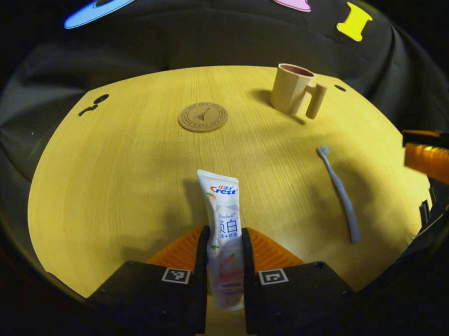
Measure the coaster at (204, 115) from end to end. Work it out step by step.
Real size ≈ 8.8 cm
Endpoints: (178, 116), (227, 116)
Apparent size = 227 − 178 = 49 px
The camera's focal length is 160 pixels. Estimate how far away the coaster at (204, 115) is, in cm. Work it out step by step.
Distance = focal length × real size / apparent size = 160 × 8.8 / 49 = 28.7 cm
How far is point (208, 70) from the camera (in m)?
0.41
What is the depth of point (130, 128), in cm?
25.2
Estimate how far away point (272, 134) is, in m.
0.26
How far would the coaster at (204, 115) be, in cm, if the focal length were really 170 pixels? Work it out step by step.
Distance = focal length × real size / apparent size = 170 × 8.8 / 49 = 30.5 cm
